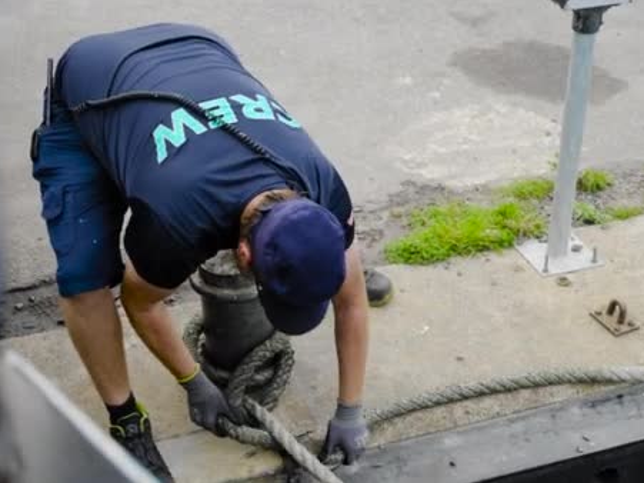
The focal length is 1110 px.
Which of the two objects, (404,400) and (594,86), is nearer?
(404,400)

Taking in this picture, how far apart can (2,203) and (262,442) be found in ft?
8.28

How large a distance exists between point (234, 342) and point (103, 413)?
45cm

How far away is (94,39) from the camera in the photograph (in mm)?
3200

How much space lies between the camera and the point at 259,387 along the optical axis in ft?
11.0

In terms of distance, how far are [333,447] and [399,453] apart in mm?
245

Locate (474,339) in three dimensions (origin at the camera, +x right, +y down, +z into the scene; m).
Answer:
(0.51, 0.32, 3.66)

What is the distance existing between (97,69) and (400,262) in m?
1.46

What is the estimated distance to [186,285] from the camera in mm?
4043

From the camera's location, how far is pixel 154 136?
2830 mm

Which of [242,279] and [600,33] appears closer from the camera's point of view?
[242,279]

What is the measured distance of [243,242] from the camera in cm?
272

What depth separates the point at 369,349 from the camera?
359 cm

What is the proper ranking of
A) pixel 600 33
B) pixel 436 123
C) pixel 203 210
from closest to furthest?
pixel 203 210
pixel 436 123
pixel 600 33

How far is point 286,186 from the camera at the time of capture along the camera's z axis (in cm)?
276

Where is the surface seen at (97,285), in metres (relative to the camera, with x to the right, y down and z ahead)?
(-0.60, 0.12, 3.00)

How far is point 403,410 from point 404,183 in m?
1.62

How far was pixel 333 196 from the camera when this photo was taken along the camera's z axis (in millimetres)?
2914

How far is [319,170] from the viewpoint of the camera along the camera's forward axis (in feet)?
9.44

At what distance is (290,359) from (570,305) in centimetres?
106

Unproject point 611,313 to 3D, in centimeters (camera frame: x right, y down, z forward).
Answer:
(97, 24, 371)

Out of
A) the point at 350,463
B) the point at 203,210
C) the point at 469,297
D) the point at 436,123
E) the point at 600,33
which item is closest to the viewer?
the point at 203,210

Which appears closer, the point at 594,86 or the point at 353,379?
the point at 353,379
